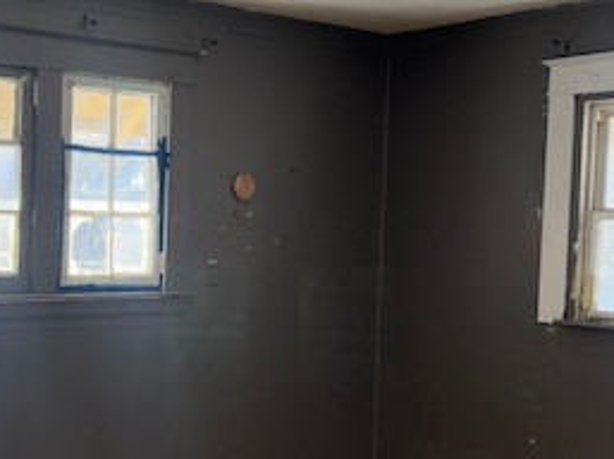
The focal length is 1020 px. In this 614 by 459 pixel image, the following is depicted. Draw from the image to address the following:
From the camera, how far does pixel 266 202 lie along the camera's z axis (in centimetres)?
471

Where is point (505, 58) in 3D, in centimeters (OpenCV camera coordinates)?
(85, -74, 465)

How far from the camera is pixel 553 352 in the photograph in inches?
175

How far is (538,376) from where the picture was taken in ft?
14.7

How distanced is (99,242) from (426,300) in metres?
1.65

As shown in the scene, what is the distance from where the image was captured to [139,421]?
422 centimetres

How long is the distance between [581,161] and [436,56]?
93 cm

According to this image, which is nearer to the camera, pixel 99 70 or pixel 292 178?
pixel 99 70

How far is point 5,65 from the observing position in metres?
3.77

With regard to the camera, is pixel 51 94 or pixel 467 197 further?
pixel 467 197

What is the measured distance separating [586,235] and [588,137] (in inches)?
15.8

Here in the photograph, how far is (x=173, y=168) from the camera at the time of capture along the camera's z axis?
14.2ft

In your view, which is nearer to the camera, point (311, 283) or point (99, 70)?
point (99, 70)

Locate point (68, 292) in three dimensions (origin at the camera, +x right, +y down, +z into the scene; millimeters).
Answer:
(-957, 253, 3983)

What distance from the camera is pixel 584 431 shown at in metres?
4.34

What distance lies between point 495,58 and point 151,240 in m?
1.72

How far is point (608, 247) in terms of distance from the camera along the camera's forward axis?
4.34 metres

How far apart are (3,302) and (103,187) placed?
0.67m

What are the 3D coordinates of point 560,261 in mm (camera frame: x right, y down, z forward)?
(1035, 138, 4417)

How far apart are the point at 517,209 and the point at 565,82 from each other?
57cm

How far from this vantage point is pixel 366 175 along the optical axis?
16.8 ft
